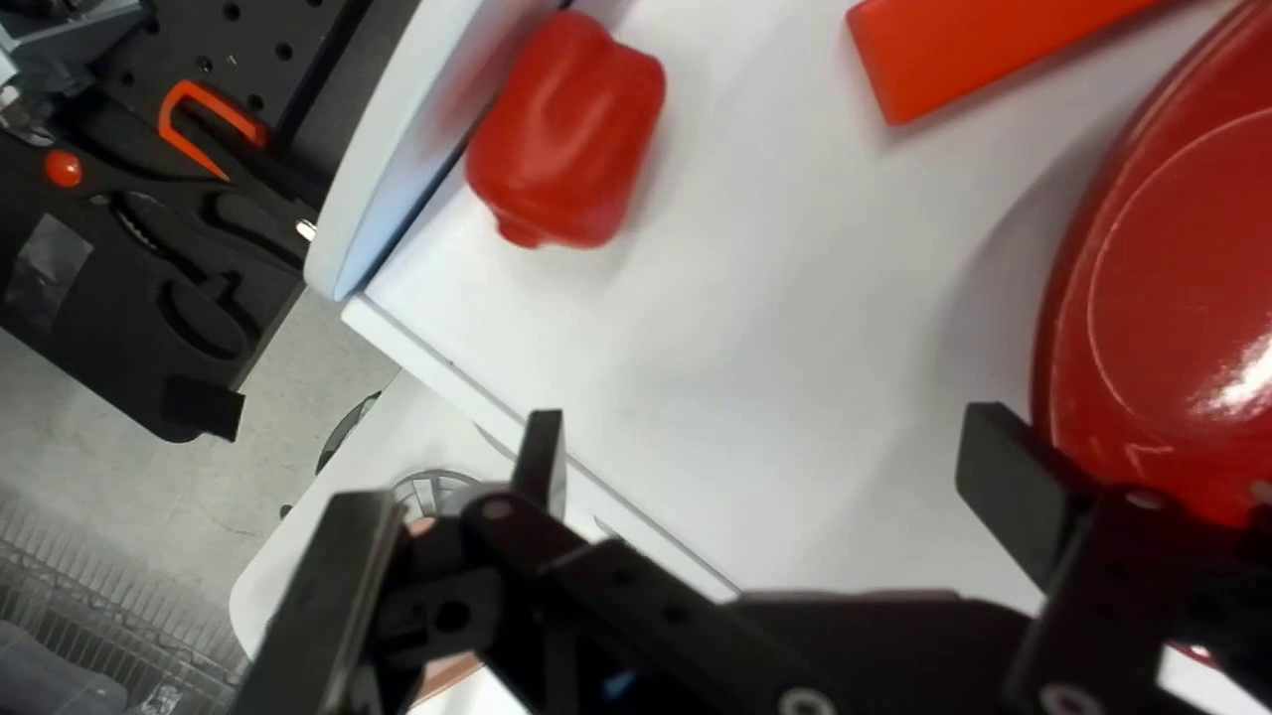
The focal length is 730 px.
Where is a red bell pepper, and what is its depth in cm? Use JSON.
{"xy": [558, 145], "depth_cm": 16.6}
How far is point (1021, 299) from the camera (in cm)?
19.2
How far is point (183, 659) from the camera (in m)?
1.229
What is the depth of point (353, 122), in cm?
31.8
